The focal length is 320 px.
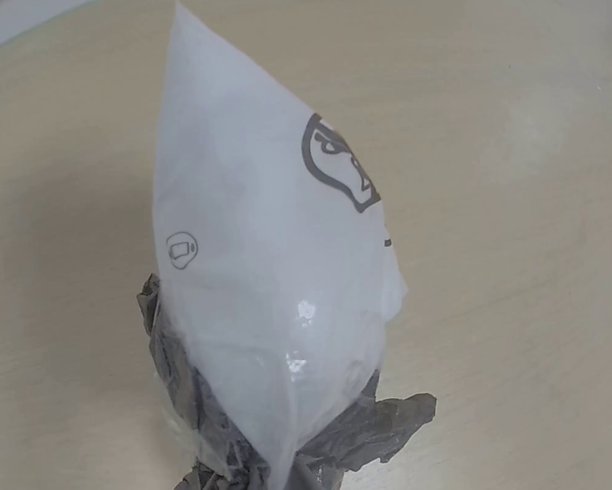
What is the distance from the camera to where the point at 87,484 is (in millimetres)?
122

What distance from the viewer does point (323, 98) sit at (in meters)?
0.24

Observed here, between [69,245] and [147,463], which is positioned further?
[69,245]

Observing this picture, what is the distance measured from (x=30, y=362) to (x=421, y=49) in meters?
0.40

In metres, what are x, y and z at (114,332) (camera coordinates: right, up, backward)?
(-0.110, -0.048, -0.157)

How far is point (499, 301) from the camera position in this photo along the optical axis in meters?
0.19

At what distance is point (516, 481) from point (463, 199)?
19.1cm

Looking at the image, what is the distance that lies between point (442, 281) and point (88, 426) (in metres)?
0.23

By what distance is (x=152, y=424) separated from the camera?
0.467 feet

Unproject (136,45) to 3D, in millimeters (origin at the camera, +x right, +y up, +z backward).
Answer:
(-148, 191, -247)

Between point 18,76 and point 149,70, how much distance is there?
16.3 centimetres

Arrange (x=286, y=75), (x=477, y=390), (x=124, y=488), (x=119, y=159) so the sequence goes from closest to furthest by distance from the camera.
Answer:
(x=124, y=488), (x=477, y=390), (x=119, y=159), (x=286, y=75)

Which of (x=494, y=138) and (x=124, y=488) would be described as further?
(x=494, y=138)

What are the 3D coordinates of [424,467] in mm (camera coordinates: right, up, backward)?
(73, -123, -152)

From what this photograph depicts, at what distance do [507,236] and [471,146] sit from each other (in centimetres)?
7.5

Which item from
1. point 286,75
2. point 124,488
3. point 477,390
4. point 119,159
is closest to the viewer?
point 124,488

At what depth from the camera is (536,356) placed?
0.18 meters

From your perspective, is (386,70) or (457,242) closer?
(457,242)

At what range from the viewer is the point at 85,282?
0.17 metres

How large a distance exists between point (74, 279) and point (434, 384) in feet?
0.75

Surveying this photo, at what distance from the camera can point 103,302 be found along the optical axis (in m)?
0.16

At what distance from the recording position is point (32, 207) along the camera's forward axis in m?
0.18

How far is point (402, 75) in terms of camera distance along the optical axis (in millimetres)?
258
